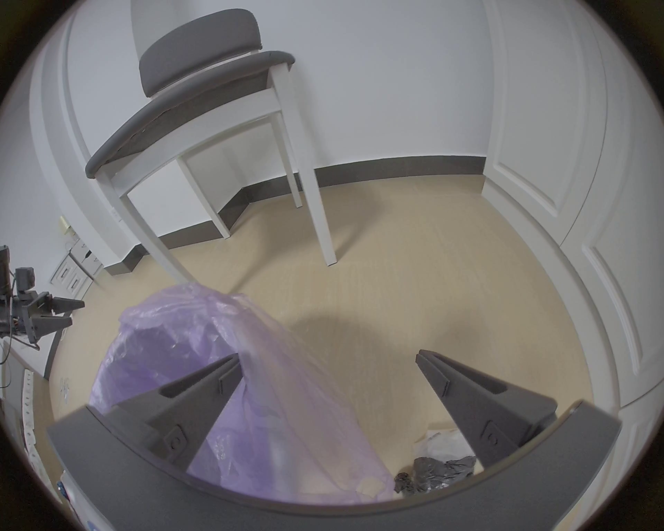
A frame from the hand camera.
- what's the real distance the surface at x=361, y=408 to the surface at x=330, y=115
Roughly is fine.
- about 880 millimeters
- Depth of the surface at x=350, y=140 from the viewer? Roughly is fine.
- about 646 millimeters
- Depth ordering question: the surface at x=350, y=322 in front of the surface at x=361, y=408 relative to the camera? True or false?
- false
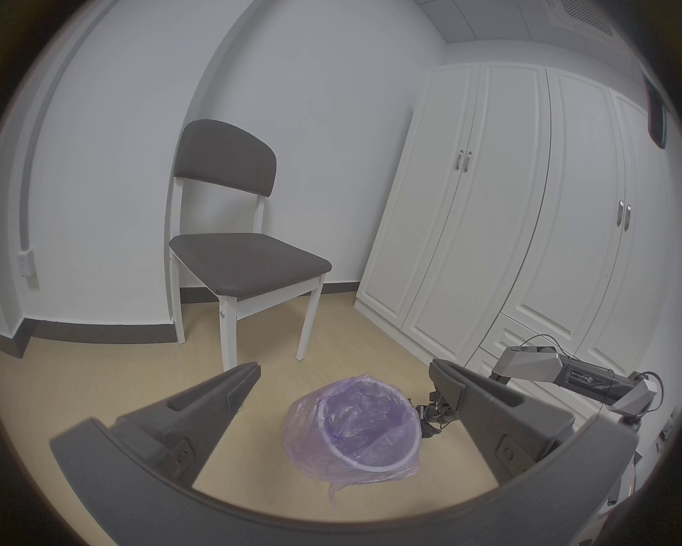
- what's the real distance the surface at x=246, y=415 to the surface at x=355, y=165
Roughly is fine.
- about 1317 millimeters
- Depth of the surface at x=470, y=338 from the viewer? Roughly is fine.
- about 713 millimeters
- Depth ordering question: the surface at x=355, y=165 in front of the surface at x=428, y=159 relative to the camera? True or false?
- false
